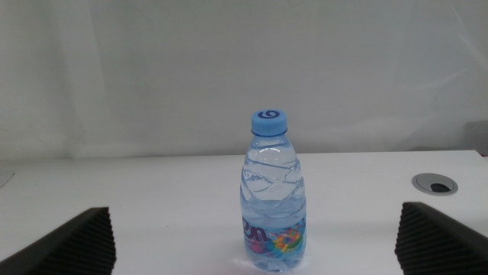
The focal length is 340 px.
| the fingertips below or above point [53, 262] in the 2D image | Above. |
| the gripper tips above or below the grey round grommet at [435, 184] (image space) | Below. |
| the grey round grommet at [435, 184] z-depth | 48.0 centimeters. |
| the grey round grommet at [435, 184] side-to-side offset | Right 25.9 centimeters. |
